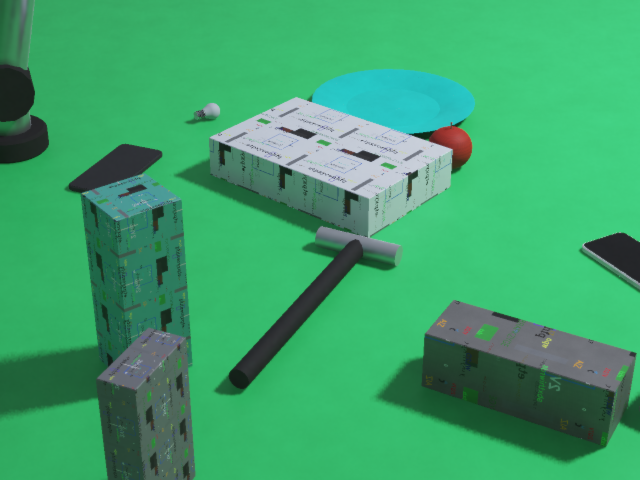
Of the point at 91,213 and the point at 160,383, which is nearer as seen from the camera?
the point at 160,383

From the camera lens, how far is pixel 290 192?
5.182 ft

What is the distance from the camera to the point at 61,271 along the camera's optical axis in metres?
1.448

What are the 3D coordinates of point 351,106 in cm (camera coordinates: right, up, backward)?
(5.1, 21.5, -187.9)

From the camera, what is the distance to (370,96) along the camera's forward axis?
6.279 feet

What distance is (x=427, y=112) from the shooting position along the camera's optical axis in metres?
1.858

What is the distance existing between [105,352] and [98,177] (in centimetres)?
44.7

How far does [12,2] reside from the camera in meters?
1.616

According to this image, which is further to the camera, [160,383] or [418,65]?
[418,65]

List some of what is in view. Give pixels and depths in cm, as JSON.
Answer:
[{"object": "hammer", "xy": [313, 296], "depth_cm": 135.6}]

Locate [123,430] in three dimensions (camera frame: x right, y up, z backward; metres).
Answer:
(-0.169, -0.164, -1.003)

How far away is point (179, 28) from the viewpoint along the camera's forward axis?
220.5 centimetres

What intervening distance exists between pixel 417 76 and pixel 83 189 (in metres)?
0.633

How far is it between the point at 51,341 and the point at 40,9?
45.73 inches

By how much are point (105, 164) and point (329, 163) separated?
0.342 meters

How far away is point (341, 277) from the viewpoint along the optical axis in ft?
4.626

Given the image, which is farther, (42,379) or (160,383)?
(42,379)

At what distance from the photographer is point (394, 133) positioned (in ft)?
5.438
